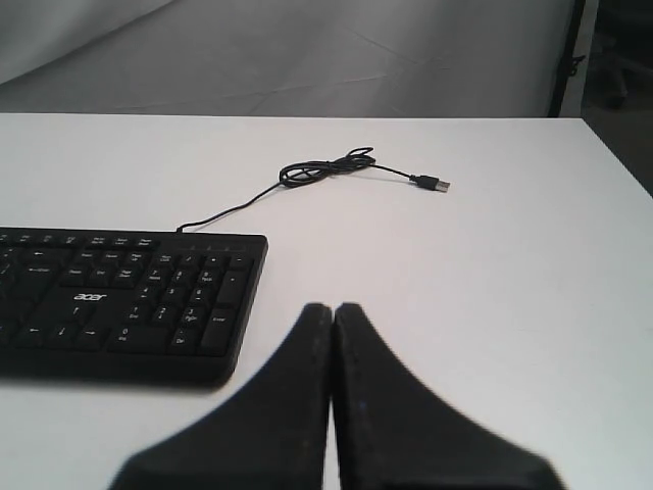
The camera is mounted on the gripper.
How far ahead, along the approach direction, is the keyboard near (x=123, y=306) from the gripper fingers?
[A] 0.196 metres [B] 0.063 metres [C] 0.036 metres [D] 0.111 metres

[A] 0.196 metres

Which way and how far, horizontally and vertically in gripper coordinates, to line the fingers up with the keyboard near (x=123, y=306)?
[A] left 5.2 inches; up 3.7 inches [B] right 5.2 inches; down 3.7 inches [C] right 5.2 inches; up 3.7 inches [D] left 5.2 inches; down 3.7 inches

[D] left 5.2 inches; down 3.7 inches

